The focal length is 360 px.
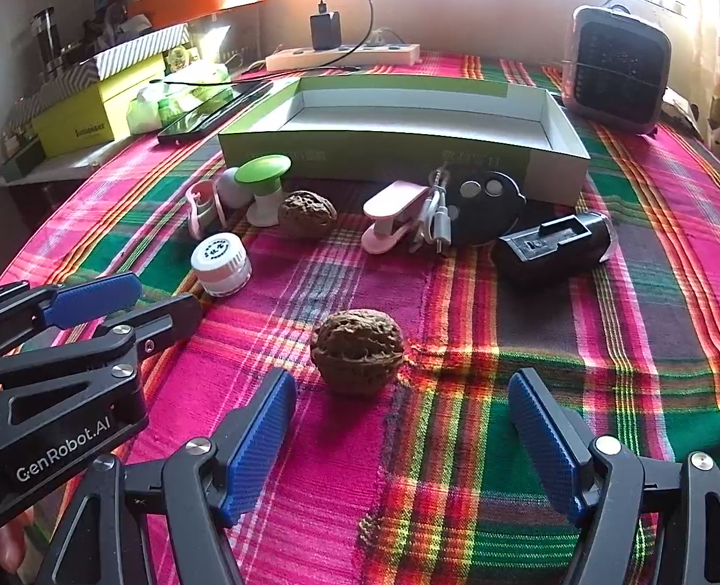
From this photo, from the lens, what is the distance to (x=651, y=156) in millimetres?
244

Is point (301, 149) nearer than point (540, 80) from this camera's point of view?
Yes

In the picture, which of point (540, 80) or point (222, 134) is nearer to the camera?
point (222, 134)

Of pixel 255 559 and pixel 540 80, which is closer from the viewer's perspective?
pixel 255 559

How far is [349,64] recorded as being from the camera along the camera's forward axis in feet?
1.570

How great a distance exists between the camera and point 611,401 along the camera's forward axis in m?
0.109

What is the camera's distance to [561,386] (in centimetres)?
11.7

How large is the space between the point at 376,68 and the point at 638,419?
521 millimetres

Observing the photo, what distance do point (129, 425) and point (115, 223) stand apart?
0.726 feet

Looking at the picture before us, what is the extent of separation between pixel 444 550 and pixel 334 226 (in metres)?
0.162

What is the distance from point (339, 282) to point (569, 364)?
4.18 inches

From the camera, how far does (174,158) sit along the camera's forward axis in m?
0.298

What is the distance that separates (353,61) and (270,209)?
0.417 metres

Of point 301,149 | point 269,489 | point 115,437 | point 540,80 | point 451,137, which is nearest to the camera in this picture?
point 115,437

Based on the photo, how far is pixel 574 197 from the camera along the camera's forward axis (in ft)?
0.606

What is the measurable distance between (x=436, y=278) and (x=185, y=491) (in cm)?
13.4

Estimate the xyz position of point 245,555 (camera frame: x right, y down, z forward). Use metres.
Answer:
(-0.040, 0.085, 0.089)

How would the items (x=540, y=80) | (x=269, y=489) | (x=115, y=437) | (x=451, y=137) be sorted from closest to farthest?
(x=115, y=437)
(x=269, y=489)
(x=451, y=137)
(x=540, y=80)

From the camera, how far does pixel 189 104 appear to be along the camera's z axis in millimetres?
373

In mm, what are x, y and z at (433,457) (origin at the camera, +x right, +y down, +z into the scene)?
(23, 55, 108)

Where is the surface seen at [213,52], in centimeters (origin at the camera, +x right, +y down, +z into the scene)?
(-28.6, -43.8, 51.5)

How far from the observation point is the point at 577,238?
141mm

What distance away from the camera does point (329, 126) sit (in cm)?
28.9
